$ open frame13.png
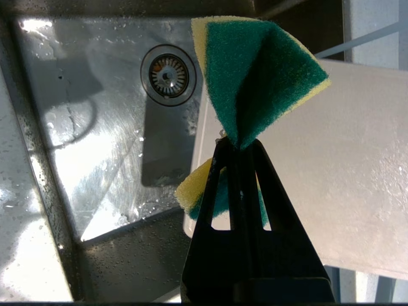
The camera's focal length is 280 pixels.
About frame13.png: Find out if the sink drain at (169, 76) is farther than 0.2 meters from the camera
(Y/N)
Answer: Y
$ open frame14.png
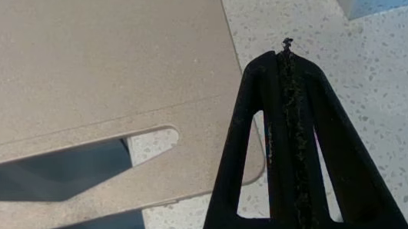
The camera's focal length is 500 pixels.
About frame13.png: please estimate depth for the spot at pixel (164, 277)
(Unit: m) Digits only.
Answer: 0.382
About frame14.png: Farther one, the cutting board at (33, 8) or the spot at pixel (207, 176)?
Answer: cutting board at (33, 8)
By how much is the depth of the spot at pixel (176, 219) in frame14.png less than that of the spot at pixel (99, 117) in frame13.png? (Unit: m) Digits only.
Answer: 0.161
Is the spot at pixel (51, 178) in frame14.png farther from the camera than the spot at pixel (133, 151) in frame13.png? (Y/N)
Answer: N
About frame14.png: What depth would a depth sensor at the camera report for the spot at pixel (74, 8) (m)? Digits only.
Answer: 0.381
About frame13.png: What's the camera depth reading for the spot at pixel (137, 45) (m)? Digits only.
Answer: 0.481
